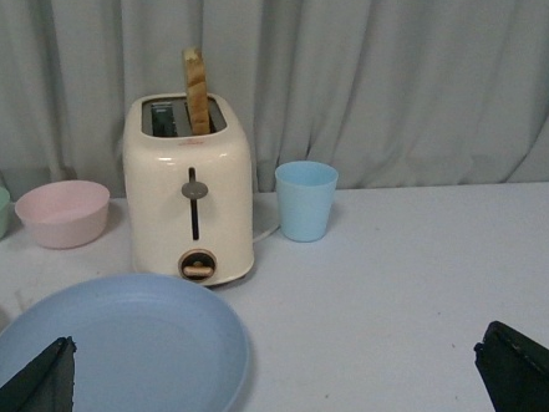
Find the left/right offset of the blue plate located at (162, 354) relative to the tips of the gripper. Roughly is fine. Left: 60 mm.
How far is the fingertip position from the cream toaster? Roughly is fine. 379 mm.
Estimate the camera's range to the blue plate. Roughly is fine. 460 mm.
